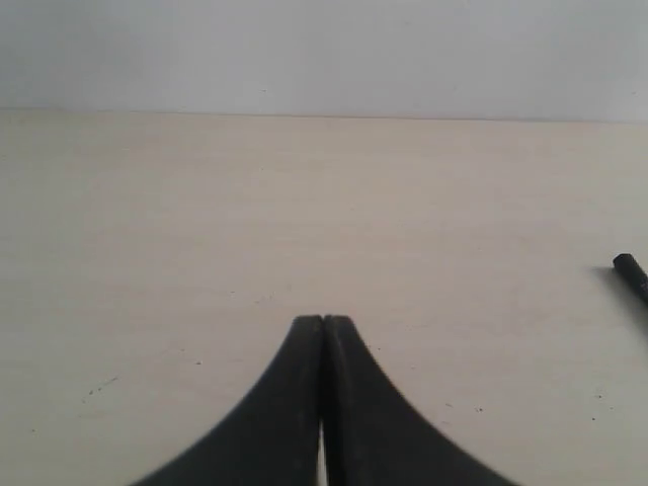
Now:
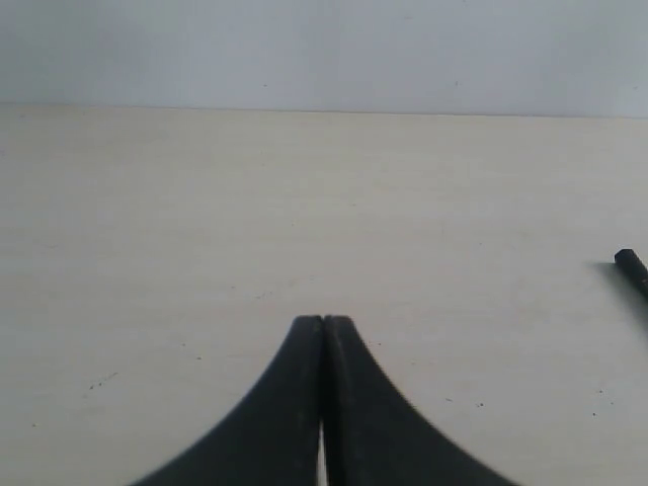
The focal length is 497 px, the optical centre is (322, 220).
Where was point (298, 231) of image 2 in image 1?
[297, 236]
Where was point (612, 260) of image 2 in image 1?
[610, 265]
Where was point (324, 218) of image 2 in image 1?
[323, 222]
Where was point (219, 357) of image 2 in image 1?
[217, 362]
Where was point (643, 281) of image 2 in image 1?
[642, 286]
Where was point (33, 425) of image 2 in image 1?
[32, 430]
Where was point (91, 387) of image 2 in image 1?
[90, 392]
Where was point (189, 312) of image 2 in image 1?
[188, 317]
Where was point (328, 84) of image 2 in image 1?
[327, 89]
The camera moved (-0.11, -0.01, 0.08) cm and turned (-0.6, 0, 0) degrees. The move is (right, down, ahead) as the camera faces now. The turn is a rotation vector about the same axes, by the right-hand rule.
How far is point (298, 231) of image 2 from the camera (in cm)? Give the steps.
Match in image 1: (297, 236)
Lens distortion: small
Without the rotation = (297, 236) rotated by (0.6, 0, 0) degrees = (297, 231)
Disparity in x = 297 − 298 = -1 px, too small to triangulate
Depth by eye ≈ 44.9 cm
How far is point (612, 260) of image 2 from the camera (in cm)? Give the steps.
Match in image 1: (610, 265)
Lens distortion: small
Without the rotation = (610, 265) rotated by (0.6, 0, 0) degrees = (610, 260)
Disparity in x = 610 − 612 = -2 px, too small to triangulate
Depth by eye ≈ 42.4 cm
